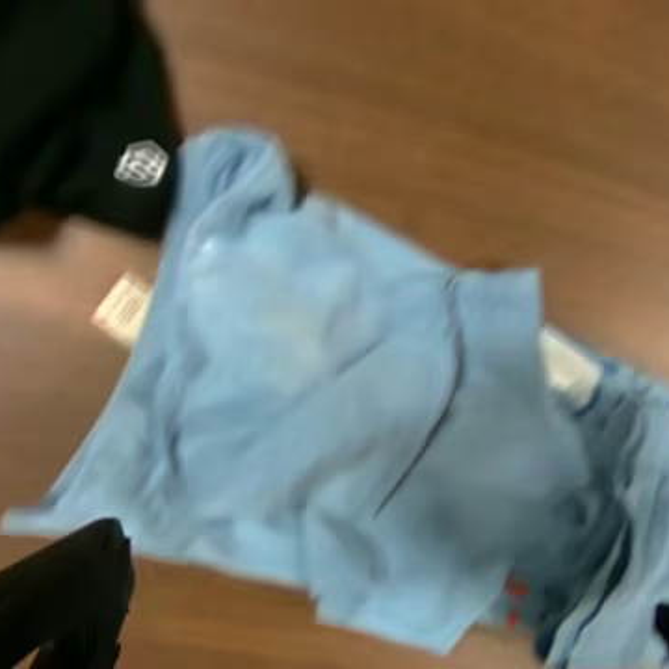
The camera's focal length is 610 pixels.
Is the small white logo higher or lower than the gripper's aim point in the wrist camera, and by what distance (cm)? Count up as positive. 2.3
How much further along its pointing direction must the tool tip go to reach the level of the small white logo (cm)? 20.3
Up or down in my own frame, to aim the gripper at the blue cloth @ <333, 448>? down
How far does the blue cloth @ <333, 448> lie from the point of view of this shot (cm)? 30.2
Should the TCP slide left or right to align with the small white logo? left
